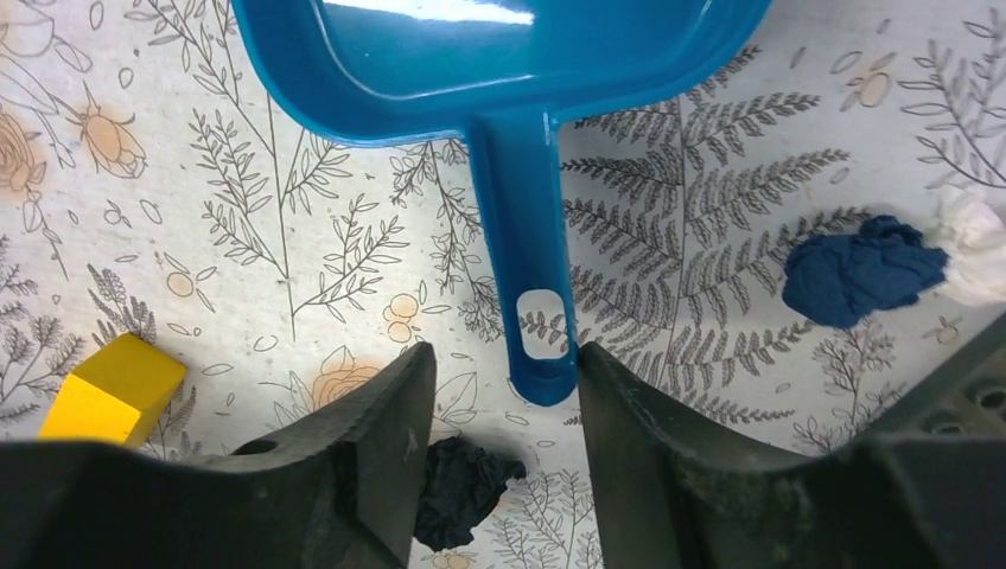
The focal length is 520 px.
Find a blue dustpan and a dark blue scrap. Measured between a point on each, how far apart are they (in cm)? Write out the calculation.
Blue dustpan: pixel (389, 71), depth ≈ 13.0 cm
Dark blue scrap: pixel (860, 273), depth ≈ 12.2 cm
Difference in the image plane ≈ 12.5 cm
Depth difference = 13.0 - 12.2 = 0.8 cm
Distance = √(difference in the image plane² + depth difference²) = √(12.5² + 0.8²) = 12.5 cm
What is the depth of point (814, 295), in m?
0.127
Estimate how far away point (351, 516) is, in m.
0.080
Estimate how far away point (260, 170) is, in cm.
15.2
